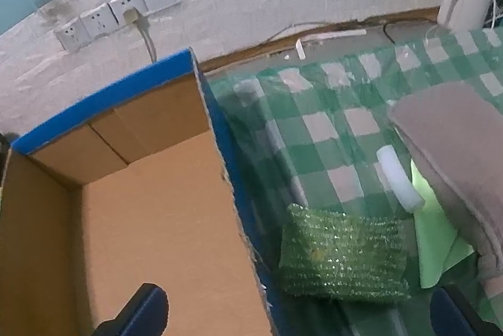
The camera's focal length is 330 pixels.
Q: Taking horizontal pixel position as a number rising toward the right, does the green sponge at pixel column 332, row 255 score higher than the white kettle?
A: no
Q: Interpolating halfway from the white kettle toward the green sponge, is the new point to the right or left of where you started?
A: left
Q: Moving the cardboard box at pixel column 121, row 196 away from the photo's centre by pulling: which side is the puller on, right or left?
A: left
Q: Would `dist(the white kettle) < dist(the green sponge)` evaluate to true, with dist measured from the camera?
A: no
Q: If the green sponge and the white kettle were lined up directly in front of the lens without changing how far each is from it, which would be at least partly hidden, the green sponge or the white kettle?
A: the white kettle
